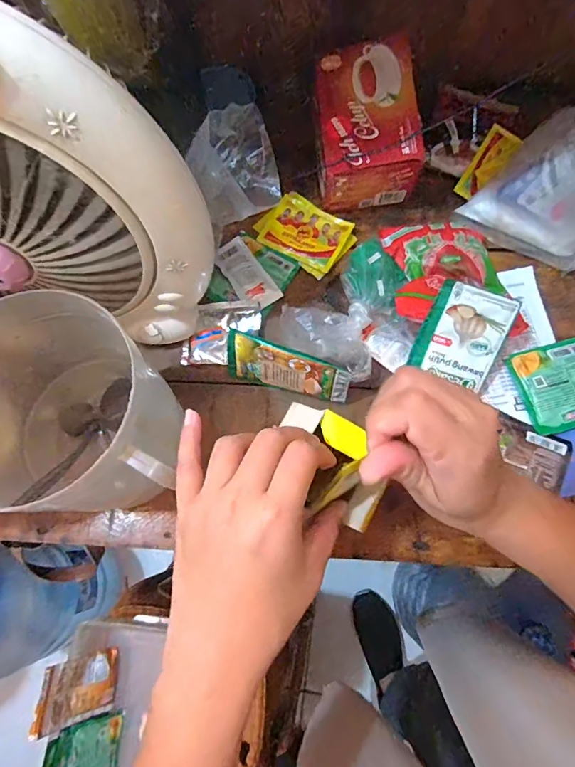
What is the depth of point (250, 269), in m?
0.405
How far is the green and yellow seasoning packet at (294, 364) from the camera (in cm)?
35.6
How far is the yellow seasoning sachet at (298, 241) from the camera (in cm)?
42.1
